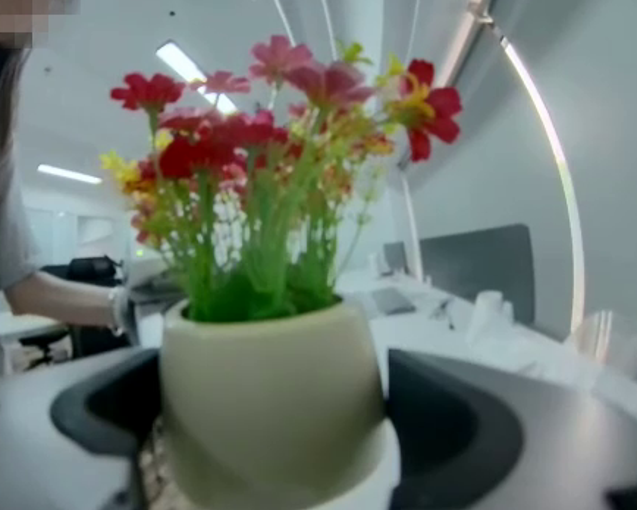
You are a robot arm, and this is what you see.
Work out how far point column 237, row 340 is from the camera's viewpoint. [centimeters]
Around 6.6 cm.

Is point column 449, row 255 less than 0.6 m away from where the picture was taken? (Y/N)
N.

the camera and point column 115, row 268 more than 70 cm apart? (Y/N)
Y.

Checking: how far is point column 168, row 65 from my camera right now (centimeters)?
Around 165.9 cm.

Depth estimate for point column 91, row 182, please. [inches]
Around 113.7 in.

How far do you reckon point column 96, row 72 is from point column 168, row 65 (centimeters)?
Around 91.4 cm.

